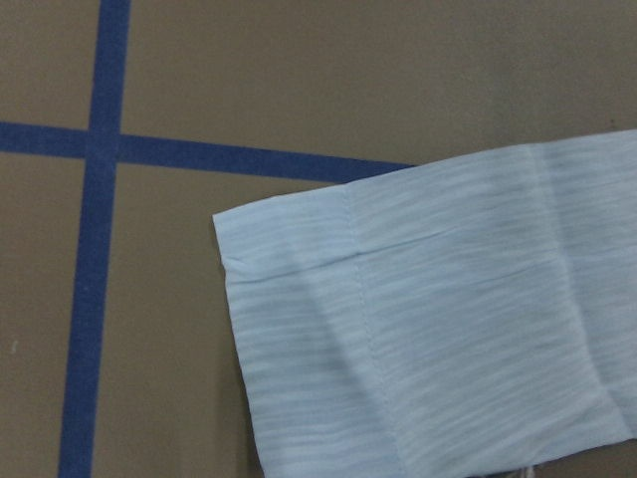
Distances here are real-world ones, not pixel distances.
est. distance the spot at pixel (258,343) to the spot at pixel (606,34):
20 centimeters
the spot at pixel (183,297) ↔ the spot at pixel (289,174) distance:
6 centimeters
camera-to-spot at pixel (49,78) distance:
15 centimeters
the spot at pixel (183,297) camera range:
16 centimeters
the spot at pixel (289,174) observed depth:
17 centimeters
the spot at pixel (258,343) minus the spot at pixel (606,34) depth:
-4 centimeters
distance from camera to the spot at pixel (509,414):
18 centimeters
